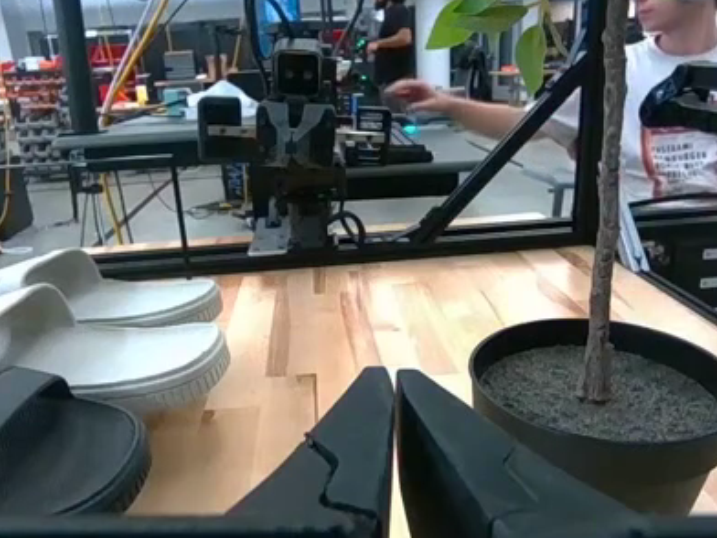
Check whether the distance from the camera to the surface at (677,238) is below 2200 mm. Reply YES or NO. YES.
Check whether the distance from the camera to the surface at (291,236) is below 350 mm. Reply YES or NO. NO.
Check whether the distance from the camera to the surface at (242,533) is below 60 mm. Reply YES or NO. YES.
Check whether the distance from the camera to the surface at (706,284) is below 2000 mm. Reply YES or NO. YES.
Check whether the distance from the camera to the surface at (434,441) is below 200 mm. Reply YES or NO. YES.
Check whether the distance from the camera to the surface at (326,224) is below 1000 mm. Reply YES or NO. YES.
